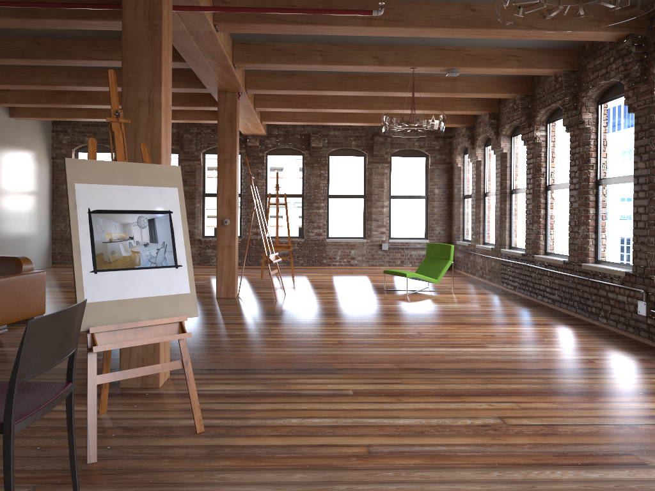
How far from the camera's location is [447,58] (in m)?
7.10

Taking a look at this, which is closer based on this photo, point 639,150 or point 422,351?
point 422,351

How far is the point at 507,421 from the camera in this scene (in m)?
3.49

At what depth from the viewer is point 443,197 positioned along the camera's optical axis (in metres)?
13.5

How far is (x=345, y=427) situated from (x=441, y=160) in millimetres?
10713

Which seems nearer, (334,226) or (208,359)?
(208,359)

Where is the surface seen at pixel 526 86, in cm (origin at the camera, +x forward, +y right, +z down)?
(862, 303, -202)

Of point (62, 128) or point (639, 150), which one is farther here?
point (62, 128)

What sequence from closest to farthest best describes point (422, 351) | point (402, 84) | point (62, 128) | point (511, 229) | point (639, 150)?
point (422, 351) → point (639, 150) → point (402, 84) → point (511, 229) → point (62, 128)

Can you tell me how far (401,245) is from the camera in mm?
13442

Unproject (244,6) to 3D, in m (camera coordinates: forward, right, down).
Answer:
(5.54, -0.82, -2.09)

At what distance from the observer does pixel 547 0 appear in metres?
2.98

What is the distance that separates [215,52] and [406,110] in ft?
7.60

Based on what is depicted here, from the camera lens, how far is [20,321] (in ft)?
21.4

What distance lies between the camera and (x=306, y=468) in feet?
9.26

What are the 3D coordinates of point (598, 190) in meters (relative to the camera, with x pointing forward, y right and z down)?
(7.02, 3.36, -0.35)

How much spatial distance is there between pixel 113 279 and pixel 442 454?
201 cm

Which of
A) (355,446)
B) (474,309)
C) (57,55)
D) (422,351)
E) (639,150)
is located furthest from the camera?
(474,309)

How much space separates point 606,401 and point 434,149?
9980 mm

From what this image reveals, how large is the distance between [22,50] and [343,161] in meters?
7.84

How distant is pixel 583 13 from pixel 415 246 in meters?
10.5

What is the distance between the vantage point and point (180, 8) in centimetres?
487

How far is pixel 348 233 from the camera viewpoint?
13.5 m
